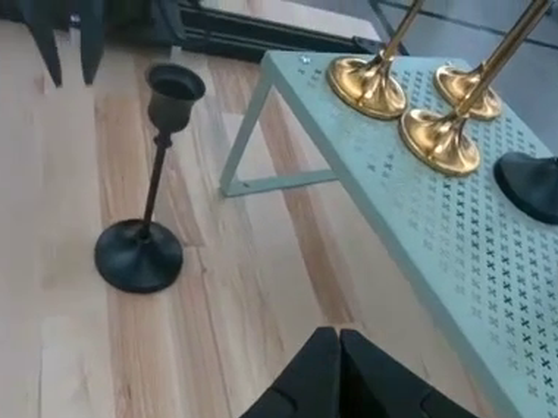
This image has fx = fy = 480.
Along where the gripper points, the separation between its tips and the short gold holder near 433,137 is 0.26 m.
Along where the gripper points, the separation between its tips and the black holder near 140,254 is 0.25 m.
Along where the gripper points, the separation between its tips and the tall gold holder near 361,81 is 0.28 m.
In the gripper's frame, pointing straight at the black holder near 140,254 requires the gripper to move down.
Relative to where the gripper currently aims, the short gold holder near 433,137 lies 0.09 m to the right and 0.02 m up.
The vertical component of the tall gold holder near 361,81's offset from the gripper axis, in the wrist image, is 0.06 m up.
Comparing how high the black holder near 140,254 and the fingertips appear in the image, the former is higher.
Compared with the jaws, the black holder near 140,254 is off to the left.
